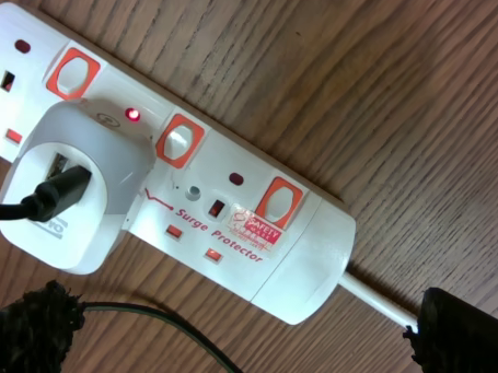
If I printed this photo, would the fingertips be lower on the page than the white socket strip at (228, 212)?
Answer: yes
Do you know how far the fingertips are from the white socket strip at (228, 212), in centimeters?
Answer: 7.4 centimeters
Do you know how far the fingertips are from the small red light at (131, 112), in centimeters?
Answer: 10.2 centimeters
